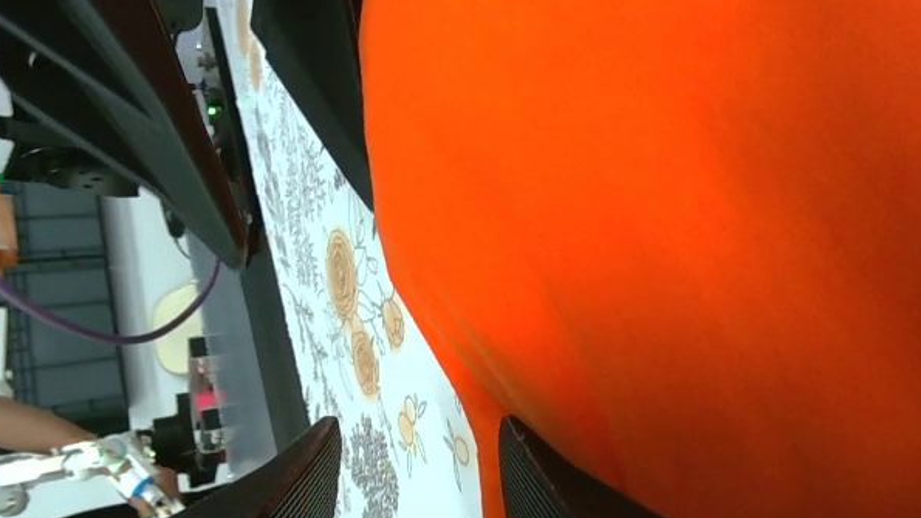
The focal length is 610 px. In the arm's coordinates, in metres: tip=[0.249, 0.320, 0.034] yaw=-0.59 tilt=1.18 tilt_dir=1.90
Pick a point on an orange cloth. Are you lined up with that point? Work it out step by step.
Orange cloth: at (695, 374)
Spot straight below the gripper: (482, 415)
Offset right in the picture ≈ 0.067 m
Offset up in the picture ≈ 0.031 m
Picture right, in the arm's axes = (cos(yaw), sin(yaw)) = (cos(-0.59), sin(-0.59)) = (0.831, -0.556)
Picture up, in the arm's axes = (-sin(yaw), cos(yaw)) = (0.556, 0.831)
Move = offset right · picture right + offset up · picture up = 0.067 · (0.831, -0.556) + 0.031 · (0.556, 0.831) = (0.073, -0.011) m
Target = tip + move = (0.249, 0.320) + (0.073, -0.011) = (0.322, 0.309) m
Distance to move = √(0.073² + (-0.011)²) = 0.074 m
Lined up (within 0.02 m)? 0.074 ≥ 0.02, so no
